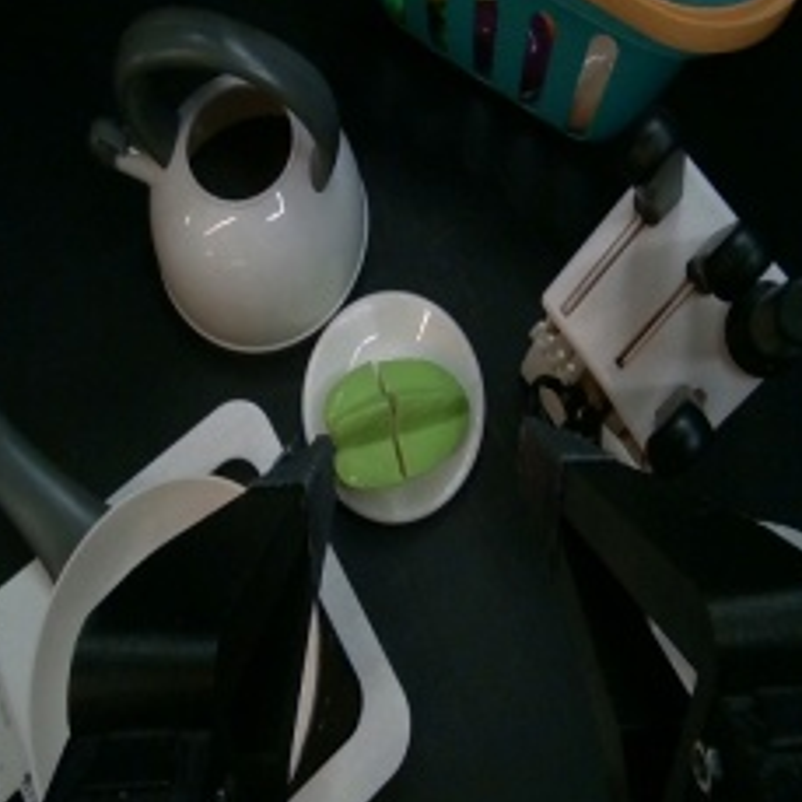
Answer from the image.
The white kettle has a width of 10 cm.
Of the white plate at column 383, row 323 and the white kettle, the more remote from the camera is the white plate.
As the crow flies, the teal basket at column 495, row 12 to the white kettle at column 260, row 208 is 15 cm.
